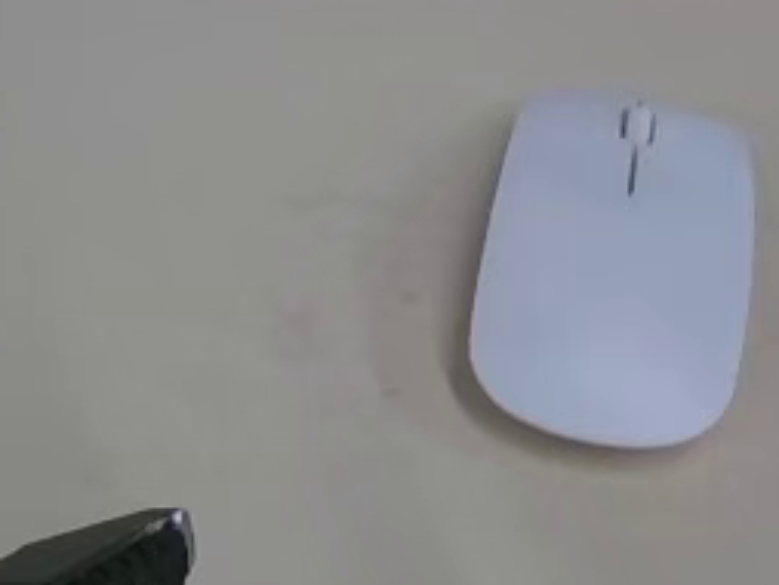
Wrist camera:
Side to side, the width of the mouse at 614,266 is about 6 cm.
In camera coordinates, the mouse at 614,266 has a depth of 26 cm.
